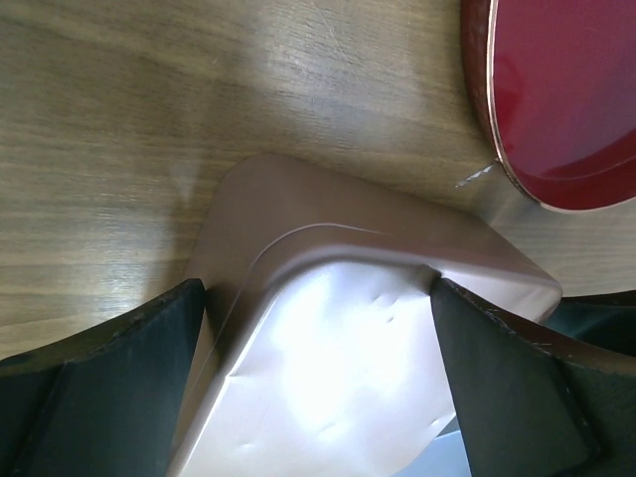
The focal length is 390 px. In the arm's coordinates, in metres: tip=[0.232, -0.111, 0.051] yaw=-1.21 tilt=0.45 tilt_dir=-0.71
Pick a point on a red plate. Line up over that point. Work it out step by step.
Red plate: at (551, 64)
Going straight down, the gripper lands at: (316, 282)
Gap right in the picture ~ 0.142 m
Gap up in the picture ~ 0.056 m
Picture right, in the arm's axes = (cos(yaw), sin(yaw)) = (cos(-1.21), sin(-1.21)) = (0.353, -0.936)
Picture up, in the arm's axes = (-sin(yaw), cos(yaw)) = (0.936, 0.353)
Move = gap right * picture right + gap up * picture up = 0.142 * (0.353, -0.936) + 0.056 * (0.936, 0.353) = (0.103, -0.113) m
Target = tip + move = (0.232, -0.111) + (0.103, -0.113) = (0.335, -0.224) m
Length of the move = sqrt(0.103**2 + (-0.113)**2) = 0.153 m
Already lined up (within 0.02 m)? 0.153 >= 0.02, so no
